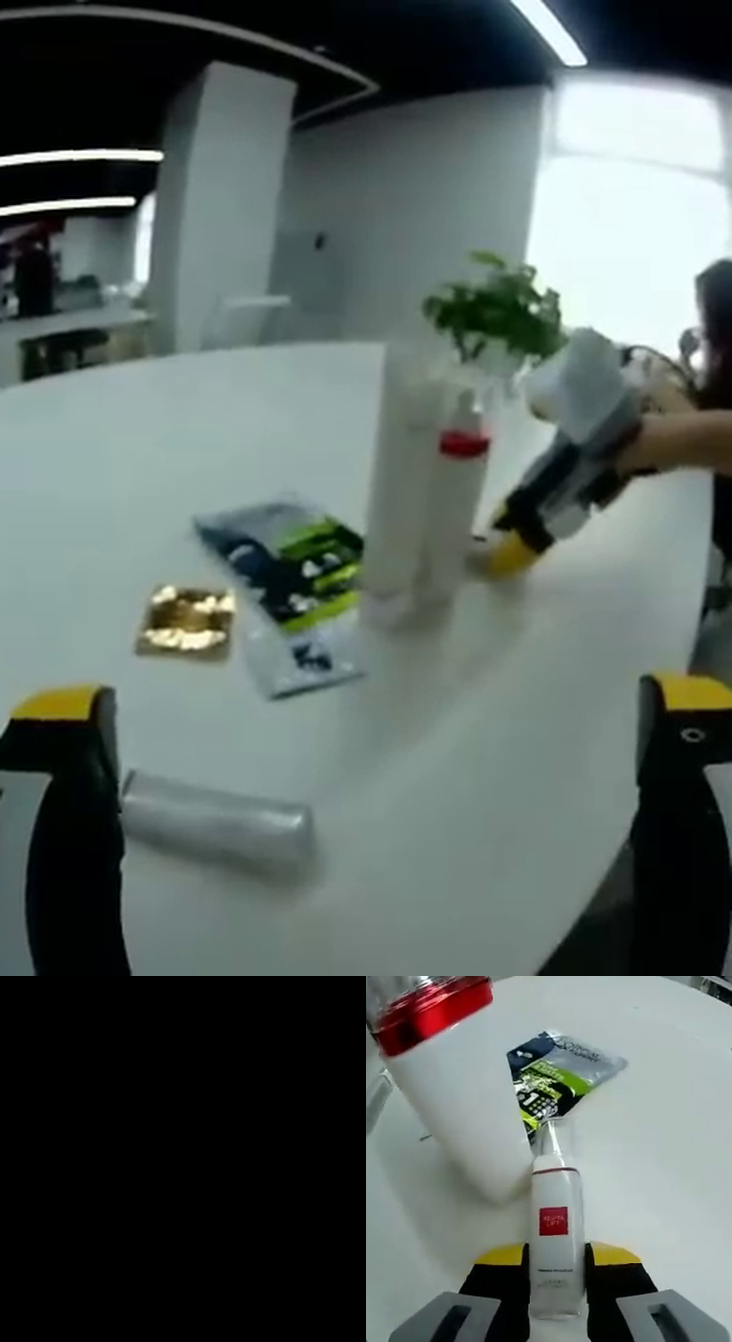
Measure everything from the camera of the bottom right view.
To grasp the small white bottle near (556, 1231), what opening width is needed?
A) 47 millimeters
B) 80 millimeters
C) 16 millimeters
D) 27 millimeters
D) 27 millimeters
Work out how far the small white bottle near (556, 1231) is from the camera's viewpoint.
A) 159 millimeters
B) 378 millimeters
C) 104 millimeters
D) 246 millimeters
C) 104 millimeters
